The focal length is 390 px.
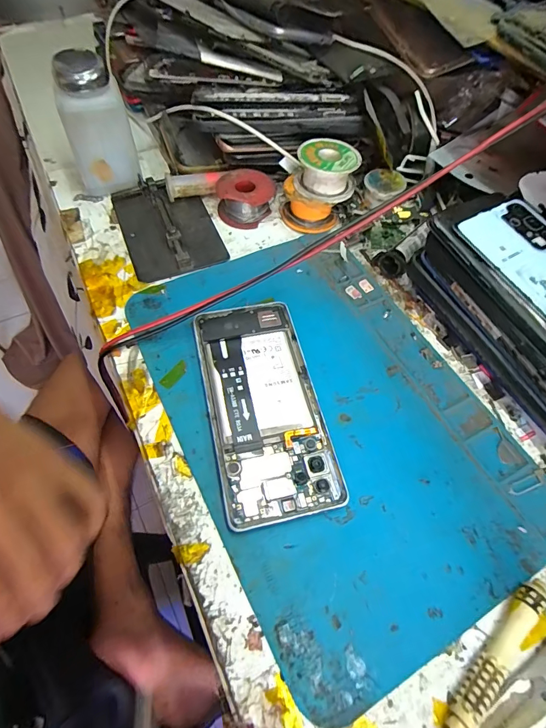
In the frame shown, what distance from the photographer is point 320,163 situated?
323 millimetres

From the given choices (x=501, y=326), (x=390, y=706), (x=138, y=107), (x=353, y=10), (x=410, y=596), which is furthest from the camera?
(x=138, y=107)

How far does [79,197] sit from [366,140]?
0.289 meters

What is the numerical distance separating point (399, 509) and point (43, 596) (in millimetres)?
198

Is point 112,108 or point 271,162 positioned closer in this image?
point 112,108

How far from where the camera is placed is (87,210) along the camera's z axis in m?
0.372

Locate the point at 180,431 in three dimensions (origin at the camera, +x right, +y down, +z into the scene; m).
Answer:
(-0.061, 0.044, 0.259)

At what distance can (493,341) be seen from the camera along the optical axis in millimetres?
265

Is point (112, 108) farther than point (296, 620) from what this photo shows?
Yes

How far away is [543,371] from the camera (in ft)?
0.785

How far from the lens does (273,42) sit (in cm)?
37.1

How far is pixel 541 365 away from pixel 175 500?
23.7 centimetres

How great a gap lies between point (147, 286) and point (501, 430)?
28.6 centimetres

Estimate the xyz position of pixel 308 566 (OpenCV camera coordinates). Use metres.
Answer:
(0.020, 0.115, 0.222)

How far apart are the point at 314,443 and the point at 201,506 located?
0.261ft

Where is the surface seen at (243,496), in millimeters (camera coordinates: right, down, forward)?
(-17, 79, 232)

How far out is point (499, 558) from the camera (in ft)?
0.755

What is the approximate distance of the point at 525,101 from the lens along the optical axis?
0.365m

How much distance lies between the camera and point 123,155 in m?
0.353

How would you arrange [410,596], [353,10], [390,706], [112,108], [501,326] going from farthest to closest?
[353,10] > [112,108] > [501,326] > [410,596] > [390,706]

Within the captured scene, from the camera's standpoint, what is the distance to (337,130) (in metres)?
0.376

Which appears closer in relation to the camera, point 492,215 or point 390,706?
point 390,706

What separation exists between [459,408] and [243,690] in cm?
21.3
